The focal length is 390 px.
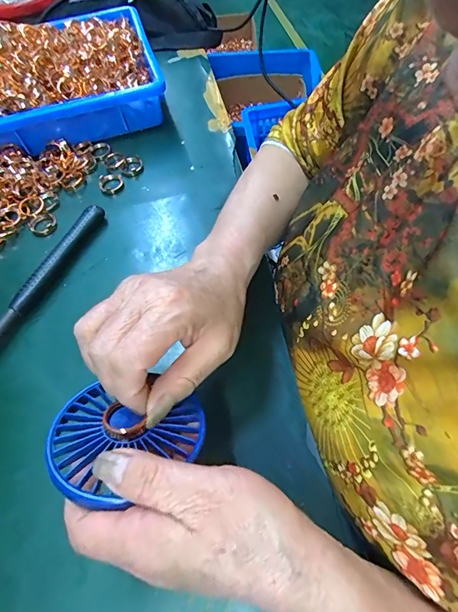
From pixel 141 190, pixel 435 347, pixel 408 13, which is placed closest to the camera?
pixel 435 347

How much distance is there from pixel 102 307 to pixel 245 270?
101 mm

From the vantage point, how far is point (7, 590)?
27.4cm

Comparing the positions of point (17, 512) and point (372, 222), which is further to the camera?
point (17, 512)

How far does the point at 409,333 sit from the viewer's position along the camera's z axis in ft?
0.63

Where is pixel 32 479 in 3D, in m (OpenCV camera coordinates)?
(-0.144, 0.125, 0.304)

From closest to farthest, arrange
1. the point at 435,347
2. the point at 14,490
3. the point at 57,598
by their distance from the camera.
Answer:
the point at 435,347 → the point at 57,598 → the point at 14,490

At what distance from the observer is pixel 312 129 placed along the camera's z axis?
31.2cm

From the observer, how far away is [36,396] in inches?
13.09

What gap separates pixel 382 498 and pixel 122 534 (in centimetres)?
12.9

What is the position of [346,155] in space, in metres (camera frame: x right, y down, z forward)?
(0.076, -0.098, 0.243)

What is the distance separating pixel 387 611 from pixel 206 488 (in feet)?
0.32

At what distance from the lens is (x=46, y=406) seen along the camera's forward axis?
32.9 cm

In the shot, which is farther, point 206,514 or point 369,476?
point 369,476

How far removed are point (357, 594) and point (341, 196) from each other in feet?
0.66

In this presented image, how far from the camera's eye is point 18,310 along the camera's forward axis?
0.35 m

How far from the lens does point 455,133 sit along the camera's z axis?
6.81 inches

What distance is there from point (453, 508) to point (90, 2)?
72.2 centimetres

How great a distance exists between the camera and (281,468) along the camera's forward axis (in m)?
0.29

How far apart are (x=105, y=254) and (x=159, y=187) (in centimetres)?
10.4

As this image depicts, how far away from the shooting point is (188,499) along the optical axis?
183mm

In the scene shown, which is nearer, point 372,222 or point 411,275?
point 411,275

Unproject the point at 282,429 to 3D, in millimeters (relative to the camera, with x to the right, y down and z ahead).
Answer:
(40, 89, 305)
